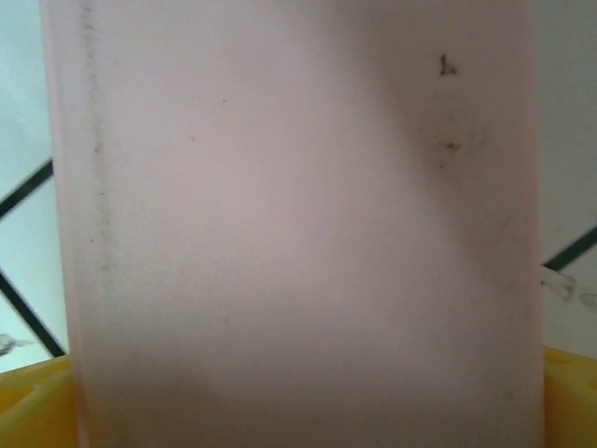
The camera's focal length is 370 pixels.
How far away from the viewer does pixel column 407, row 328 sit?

6.7 cm.

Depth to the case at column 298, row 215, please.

6.5 cm.

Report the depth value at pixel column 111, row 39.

6.4 cm.

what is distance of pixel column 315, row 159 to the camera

6.5 cm.

